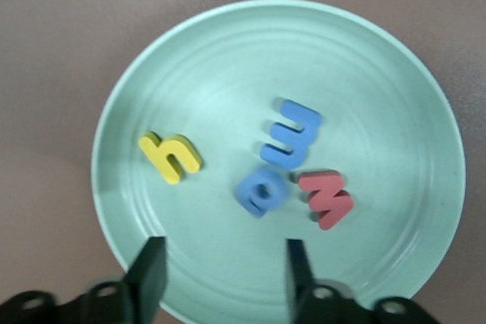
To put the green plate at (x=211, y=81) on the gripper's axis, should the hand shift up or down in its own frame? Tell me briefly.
It's up in the gripper's frame.
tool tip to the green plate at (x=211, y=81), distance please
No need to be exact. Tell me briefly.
4 in away.
